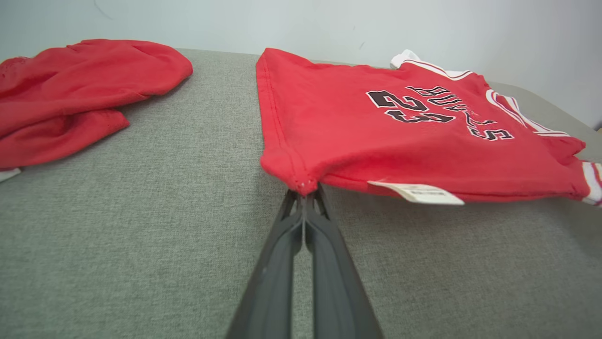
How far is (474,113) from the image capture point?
12.39 inches

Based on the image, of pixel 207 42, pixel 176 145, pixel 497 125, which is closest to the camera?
pixel 176 145

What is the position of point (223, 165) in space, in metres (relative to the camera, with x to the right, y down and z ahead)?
(-0.062, -0.011, 0.180)

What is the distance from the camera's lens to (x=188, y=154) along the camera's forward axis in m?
0.18

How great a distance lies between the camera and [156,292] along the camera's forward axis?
119 millimetres

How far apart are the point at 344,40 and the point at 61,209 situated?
603 millimetres

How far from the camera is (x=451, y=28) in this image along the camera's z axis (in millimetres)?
556

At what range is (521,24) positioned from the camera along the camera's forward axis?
0.57m

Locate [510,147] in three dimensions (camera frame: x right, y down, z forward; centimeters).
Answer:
(24.0, -3.7, 24.6)

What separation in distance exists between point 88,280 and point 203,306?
65 millimetres

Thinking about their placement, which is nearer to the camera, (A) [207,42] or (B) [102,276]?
(B) [102,276]

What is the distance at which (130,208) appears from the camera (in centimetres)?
14.6

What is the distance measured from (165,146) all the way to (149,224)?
73 millimetres

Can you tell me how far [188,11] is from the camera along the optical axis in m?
0.45

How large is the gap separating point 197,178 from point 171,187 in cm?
1.9

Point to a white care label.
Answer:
[416,193]

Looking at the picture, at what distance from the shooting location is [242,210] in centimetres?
15.9

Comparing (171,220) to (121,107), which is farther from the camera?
(121,107)
